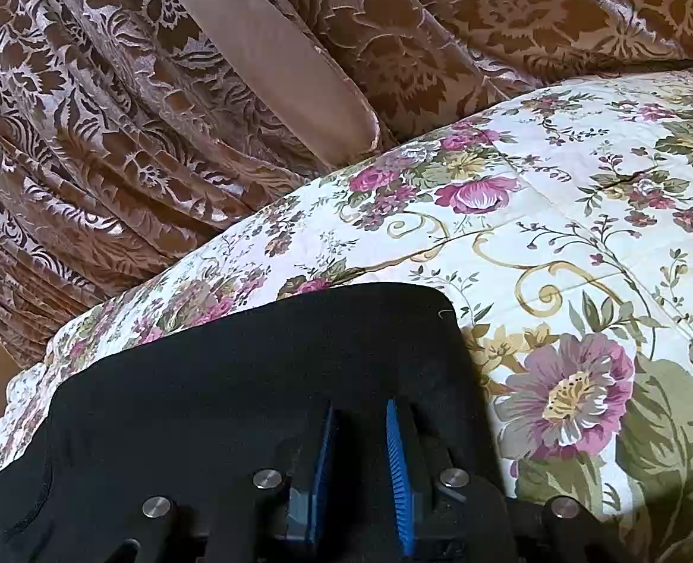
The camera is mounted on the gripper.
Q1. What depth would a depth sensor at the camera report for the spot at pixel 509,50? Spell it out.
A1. forty centimetres

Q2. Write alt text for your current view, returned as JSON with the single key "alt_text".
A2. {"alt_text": "Black cloth on a flower-patterned bed cover beneath a two-fingered gripper, with brown patterned drapery behind"}

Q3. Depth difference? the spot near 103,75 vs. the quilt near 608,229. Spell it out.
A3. twenty-three centimetres

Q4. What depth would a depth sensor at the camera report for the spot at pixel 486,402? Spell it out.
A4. thirteen centimetres

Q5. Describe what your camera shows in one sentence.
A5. A gripper with blue-lined fingers is over a piece of black fabric lying on a white floral bed cover, with shiny brown patterned fabric draped behind it.

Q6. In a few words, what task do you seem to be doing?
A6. Handling or folding black fabric

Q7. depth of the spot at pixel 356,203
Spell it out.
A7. thirty-five centimetres

